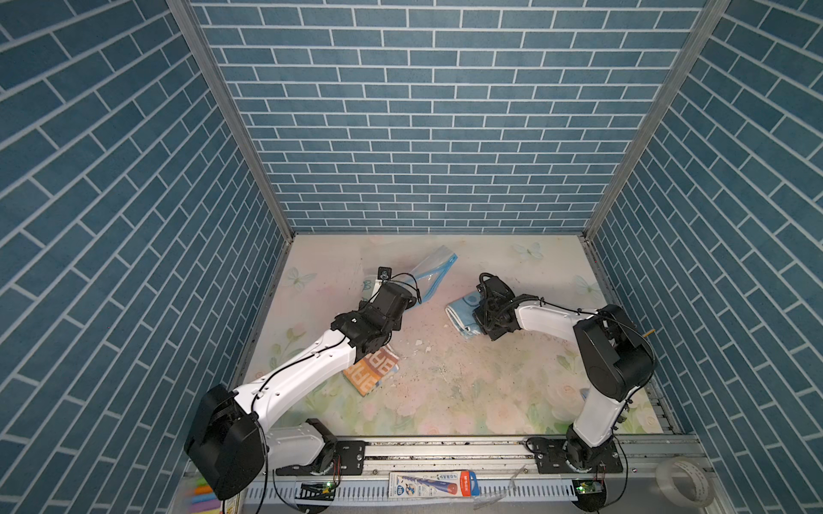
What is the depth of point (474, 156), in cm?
101.0
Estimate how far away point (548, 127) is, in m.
0.943
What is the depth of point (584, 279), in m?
1.113
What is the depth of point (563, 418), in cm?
81.7
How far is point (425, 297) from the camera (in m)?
0.836
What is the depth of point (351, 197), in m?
1.135
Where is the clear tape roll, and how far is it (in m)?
(686, 481), 0.733 m
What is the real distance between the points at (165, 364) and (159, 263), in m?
0.218
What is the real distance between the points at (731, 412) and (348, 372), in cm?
90.0
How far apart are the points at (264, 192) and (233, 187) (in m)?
0.167
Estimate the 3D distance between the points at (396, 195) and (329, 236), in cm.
32.4
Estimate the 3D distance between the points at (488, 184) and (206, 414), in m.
0.971
